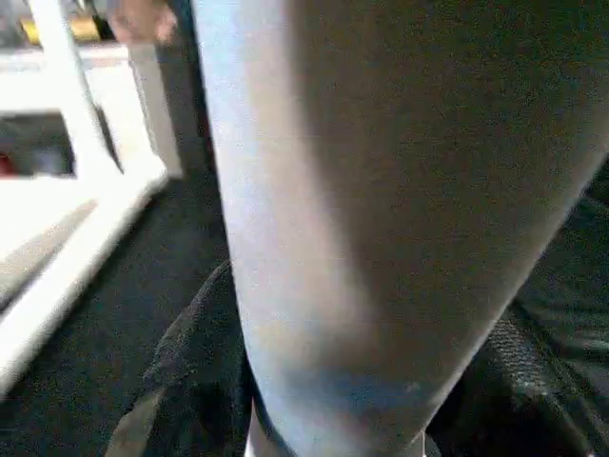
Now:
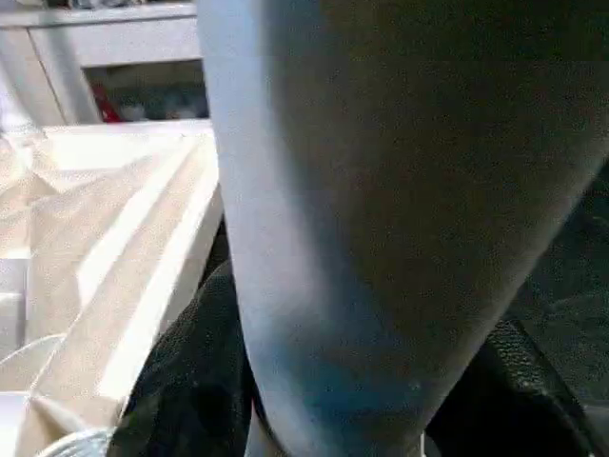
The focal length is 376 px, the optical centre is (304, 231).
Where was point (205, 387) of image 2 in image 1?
on the gripper
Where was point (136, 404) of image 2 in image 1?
on the gripper
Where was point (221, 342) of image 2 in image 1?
on the gripper
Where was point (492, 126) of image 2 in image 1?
on the gripper
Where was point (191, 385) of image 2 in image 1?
on the gripper
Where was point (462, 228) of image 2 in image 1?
on the gripper
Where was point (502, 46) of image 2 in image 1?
on the gripper
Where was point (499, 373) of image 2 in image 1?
on the gripper
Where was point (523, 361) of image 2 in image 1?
on the gripper
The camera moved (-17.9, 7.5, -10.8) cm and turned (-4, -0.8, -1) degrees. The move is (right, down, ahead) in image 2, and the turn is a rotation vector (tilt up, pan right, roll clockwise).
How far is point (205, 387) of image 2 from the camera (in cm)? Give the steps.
Match in image 1: it moves with the camera, so can't triangulate
Depth ≈ 6.5 cm
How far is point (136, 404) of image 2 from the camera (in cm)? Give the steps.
Match in image 1: it moves with the camera, so can't triangulate
Depth ≈ 6.2 cm
